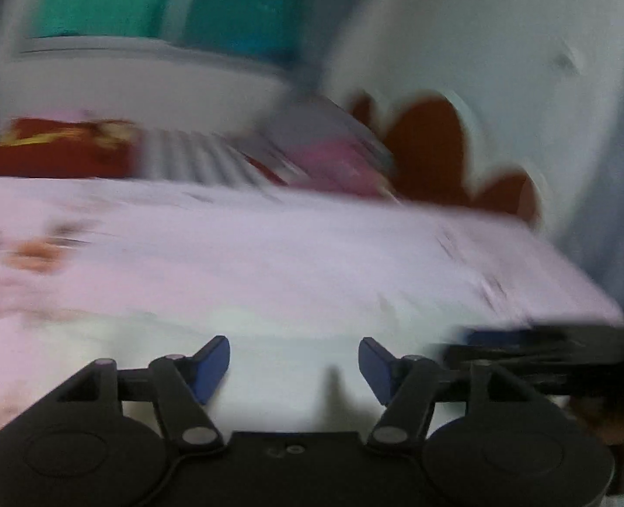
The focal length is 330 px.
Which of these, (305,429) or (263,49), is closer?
(305,429)

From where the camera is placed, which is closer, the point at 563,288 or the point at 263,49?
the point at 563,288

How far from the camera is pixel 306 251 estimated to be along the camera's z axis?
1.116 feet

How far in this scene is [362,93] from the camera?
175.7 cm

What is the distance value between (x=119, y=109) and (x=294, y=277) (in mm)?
1603

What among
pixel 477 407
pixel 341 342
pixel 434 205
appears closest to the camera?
pixel 477 407

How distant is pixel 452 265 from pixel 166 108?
159.7 centimetres

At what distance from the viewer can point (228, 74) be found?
151.4 centimetres

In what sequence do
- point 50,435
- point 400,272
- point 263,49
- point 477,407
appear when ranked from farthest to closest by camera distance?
1. point 263,49
2. point 400,272
3. point 477,407
4. point 50,435

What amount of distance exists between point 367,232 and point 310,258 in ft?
0.435

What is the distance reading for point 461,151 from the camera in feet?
4.097

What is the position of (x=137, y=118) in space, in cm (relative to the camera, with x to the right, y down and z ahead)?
(-89.5, -71.4, 140.2)

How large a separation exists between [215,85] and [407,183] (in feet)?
3.685

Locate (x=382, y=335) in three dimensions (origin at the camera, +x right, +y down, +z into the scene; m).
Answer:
(0.062, 0.070, 0.268)

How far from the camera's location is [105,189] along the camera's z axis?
0.304m

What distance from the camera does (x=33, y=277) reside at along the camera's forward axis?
6.71 inches

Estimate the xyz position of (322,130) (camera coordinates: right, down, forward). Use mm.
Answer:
(53, -565, 1407)

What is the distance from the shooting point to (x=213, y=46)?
1.437 m

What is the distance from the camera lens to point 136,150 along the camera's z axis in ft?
3.772

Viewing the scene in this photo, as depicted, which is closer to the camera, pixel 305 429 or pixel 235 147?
pixel 305 429

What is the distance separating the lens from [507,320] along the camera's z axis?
1.239ft

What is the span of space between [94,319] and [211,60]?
1.689 meters

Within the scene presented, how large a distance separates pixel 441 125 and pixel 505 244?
875 mm
